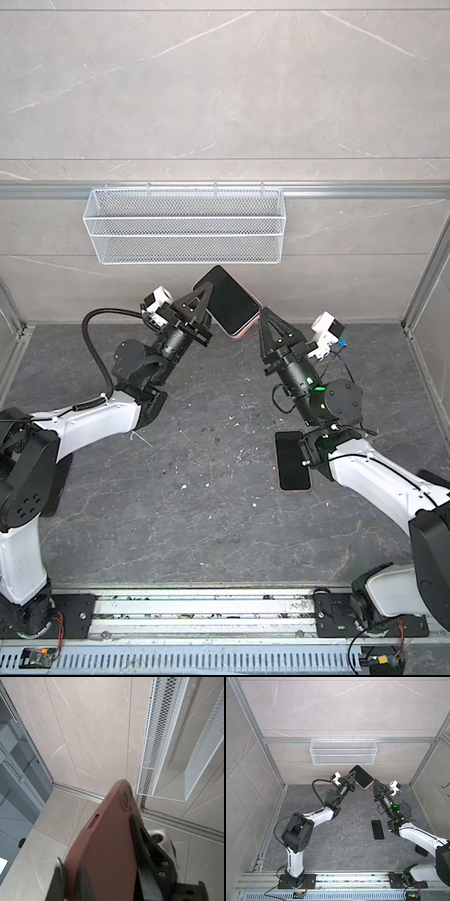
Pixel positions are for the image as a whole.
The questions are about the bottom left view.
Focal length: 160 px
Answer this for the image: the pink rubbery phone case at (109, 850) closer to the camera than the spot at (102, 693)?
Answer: yes
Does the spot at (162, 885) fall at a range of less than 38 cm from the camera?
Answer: yes
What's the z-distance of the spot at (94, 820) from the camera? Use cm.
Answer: 12.5 cm
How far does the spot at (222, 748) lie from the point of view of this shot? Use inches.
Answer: 19.6 in
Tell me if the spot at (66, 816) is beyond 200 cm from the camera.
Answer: no
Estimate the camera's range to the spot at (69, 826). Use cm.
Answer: 85.9 cm
